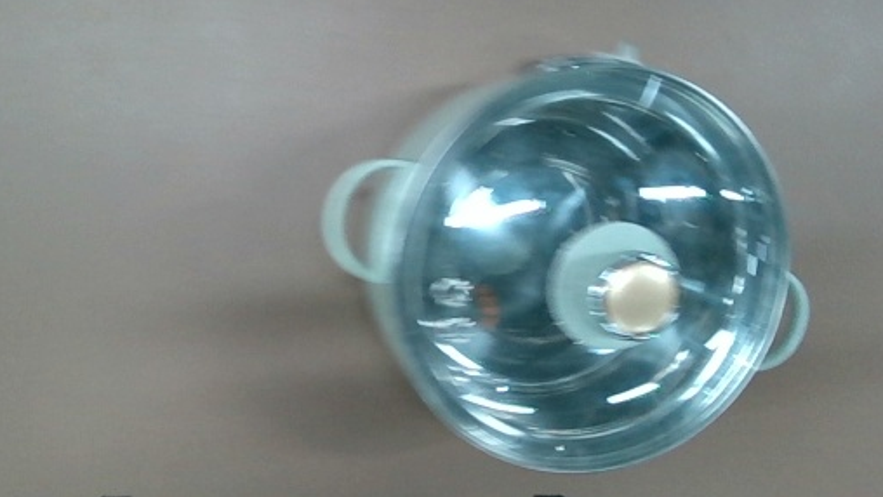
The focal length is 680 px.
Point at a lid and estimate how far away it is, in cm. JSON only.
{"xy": [586, 299], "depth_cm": 34.4}
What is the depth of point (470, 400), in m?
0.396
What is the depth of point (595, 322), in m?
0.345
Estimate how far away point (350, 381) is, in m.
0.513
